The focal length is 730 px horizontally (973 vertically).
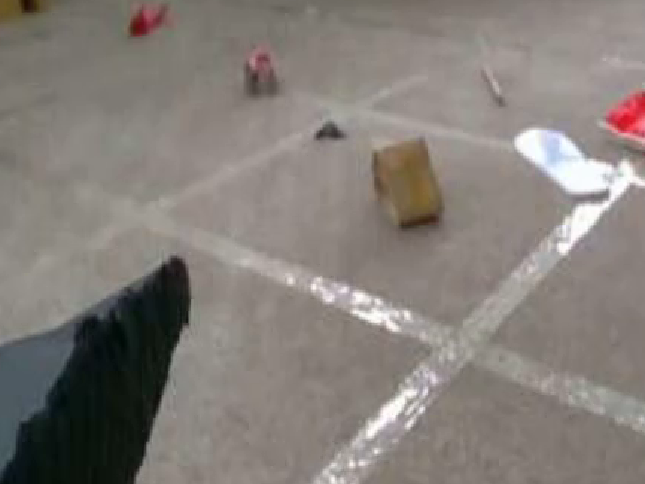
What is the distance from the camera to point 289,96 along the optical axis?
171.7cm

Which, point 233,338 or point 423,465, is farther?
point 233,338

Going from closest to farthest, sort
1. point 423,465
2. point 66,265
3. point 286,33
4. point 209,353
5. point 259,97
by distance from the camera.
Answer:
point 423,465, point 209,353, point 66,265, point 259,97, point 286,33

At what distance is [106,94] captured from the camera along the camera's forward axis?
1843 millimetres

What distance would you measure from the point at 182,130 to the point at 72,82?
0.500 metres

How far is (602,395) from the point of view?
75.0 cm

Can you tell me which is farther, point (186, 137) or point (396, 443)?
point (186, 137)

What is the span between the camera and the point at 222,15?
249.0 centimetres

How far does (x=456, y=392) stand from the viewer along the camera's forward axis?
0.787 meters

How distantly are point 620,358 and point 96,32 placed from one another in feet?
6.524

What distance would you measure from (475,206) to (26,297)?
2.192ft

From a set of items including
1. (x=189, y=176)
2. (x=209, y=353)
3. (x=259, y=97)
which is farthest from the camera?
(x=259, y=97)

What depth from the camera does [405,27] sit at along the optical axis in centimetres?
218.0

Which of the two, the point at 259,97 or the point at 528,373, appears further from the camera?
the point at 259,97

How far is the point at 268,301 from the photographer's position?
98.8cm

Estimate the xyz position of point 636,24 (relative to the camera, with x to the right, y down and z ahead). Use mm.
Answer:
(933, -487, 2050)

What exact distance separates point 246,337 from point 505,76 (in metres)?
1.041

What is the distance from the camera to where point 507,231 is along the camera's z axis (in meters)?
1.073

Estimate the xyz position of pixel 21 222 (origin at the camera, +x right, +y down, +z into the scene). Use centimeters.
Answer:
(-48.2, -2.2, 127.0)

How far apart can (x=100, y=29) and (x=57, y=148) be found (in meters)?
0.963

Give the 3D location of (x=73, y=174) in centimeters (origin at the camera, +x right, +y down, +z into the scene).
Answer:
(-44.8, -9.1, 142.4)

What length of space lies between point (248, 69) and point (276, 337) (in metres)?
0.980

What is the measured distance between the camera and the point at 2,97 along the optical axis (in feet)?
6.156
